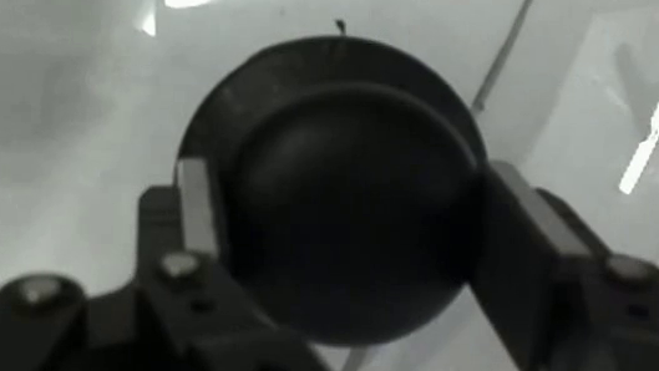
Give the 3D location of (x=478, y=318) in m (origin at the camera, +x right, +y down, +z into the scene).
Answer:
(0.034, 0.030, 0.224)

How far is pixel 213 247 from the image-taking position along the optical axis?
0.132 metres

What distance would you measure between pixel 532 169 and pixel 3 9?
127 millimetres

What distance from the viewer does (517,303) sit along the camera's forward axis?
0.155 metres

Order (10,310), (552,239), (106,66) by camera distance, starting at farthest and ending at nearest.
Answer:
(106,66)
(552,239)
(10,310)

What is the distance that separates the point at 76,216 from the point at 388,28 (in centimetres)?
8.4

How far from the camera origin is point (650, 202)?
0.736 ft

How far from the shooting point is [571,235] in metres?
0.148

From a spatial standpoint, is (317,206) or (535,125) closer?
(317,206)

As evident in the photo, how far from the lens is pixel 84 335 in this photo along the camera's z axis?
11.3 centimetres

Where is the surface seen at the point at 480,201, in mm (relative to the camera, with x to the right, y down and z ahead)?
(26, 2, 167)

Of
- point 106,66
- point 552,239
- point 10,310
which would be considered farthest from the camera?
point 106,66

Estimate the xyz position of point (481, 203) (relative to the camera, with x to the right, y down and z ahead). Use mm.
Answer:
(26, 3, 167)

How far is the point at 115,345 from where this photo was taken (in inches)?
4.53

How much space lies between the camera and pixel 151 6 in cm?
20.3

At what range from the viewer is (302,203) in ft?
0.512

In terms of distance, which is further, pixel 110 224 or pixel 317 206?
pixel 110 224

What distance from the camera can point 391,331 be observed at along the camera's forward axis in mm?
166

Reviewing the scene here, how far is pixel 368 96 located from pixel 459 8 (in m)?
0.062

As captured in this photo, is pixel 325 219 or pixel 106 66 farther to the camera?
pixel 106 66

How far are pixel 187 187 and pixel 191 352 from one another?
0.051m

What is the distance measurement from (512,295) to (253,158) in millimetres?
48
